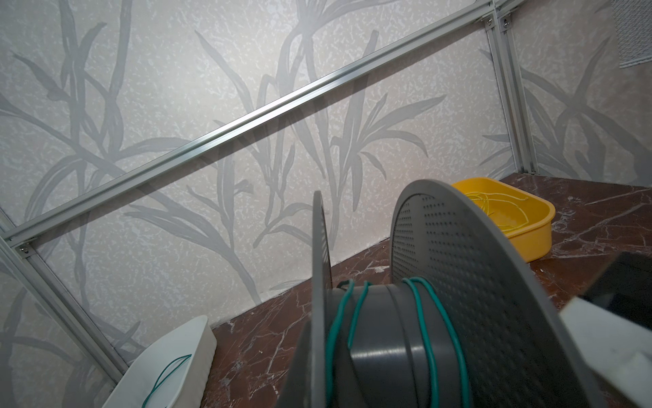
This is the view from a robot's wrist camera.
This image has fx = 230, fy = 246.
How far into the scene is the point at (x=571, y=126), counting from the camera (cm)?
50.8
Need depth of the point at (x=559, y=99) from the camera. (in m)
0.507
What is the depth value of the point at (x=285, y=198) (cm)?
59.0
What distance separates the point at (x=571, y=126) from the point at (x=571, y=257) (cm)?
35.5
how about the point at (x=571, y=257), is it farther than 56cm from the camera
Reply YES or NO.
NO
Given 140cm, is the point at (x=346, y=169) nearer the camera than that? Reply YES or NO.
YES
